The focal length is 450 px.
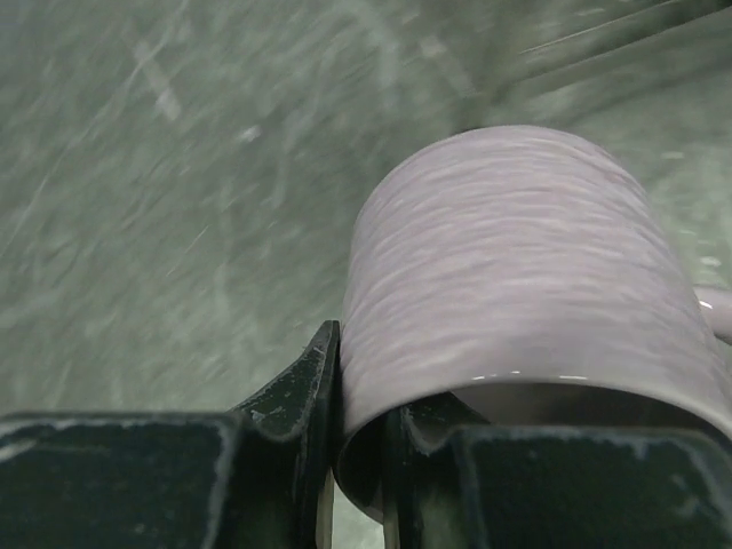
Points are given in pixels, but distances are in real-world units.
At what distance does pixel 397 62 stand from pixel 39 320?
1.206 ft

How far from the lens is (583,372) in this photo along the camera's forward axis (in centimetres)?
7.6

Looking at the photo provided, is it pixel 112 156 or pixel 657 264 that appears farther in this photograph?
pixel 112 156

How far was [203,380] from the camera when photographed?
0.35 metres

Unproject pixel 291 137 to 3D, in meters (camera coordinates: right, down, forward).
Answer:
(-0.063, -0.119, 0.381)

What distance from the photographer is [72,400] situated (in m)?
0.34

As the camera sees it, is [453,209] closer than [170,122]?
Yes

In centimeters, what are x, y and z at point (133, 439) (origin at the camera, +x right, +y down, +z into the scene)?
(-1.8, 1.3, 3.5)

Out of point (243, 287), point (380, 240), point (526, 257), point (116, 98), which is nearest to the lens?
point (526, 257)

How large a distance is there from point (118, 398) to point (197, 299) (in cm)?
9.7

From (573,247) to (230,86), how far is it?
371 millimetres

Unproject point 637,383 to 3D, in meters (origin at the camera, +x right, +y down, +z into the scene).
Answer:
(0.047, 0.018, 0.076)

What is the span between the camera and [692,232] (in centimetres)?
37.0

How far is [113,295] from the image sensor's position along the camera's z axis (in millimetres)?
358

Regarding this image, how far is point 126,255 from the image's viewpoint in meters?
0.36

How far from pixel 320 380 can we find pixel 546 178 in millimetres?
73

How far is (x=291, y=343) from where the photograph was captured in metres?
0.35

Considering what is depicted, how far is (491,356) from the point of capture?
8.0cm

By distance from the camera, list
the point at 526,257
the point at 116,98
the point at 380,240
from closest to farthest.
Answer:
the point at 526,257, the point at 380,240, the point at 116,98

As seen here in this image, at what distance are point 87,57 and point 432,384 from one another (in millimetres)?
456

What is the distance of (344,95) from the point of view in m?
0.39

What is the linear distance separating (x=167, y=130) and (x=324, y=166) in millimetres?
139
